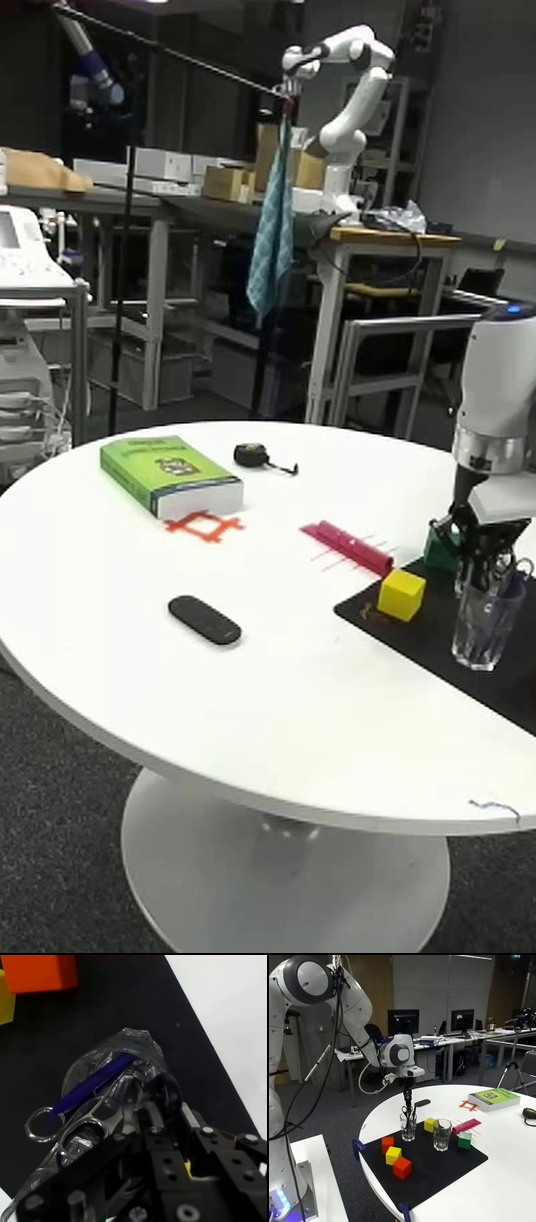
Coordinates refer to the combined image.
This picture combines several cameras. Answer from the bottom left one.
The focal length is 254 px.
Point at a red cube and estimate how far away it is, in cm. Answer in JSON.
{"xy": [33, 973], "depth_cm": 21.3}
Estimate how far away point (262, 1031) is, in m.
0.25
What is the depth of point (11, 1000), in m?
0.27
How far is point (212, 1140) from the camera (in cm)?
11.9
